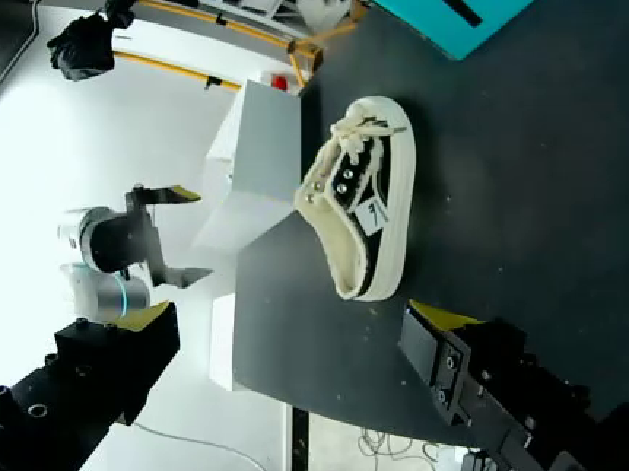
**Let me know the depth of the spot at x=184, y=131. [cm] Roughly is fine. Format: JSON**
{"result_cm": 181}

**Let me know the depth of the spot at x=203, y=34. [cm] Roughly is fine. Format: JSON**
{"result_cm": 184}

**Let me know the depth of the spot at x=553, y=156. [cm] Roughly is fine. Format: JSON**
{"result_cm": 19}

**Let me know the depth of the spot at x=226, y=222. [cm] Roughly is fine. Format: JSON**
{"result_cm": 66}

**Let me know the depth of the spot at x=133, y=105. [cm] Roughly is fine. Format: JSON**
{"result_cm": 166}

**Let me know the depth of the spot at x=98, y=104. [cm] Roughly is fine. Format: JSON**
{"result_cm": 153}

